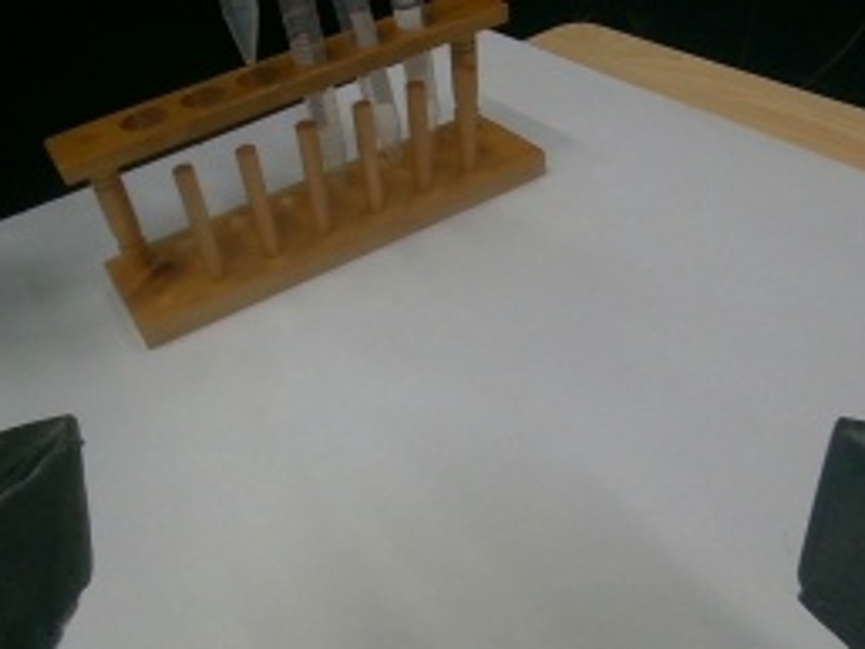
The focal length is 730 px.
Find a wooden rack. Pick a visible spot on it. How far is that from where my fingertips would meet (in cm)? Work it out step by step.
Where the fingertips would meet: pixel (426, 445), depth: about 11.2 cm
Wooden rack: pixel (257, 247), depth: about 37.6 cm
Forward = object depth - fingertip depth = 37.6 - 11.2 = 26.4 cm
Right of the fingertips: about -6.6 cm
Down from the fingertips: about -8.6 cm
Straight-line distance = sqrt(forward^2 + right^2 + down^2) = sqrt(26.4^2 + (-6.6)^2 + (-8.6)^2) = 28.5 cm
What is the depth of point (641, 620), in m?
0.228
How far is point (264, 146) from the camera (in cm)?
48.7
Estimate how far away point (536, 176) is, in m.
0.412
